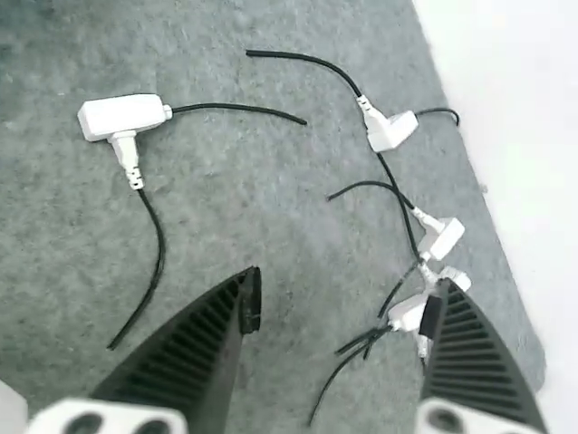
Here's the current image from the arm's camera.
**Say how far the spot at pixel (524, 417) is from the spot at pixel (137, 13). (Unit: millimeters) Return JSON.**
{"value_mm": 317}

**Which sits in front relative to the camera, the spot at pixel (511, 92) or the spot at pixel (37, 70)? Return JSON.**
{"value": "spot at pixel (37, 70)"}

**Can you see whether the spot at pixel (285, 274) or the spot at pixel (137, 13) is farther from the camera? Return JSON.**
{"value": "spot at pixel (285, 274)"}

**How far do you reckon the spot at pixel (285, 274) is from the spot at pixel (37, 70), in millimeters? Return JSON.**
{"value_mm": 232}

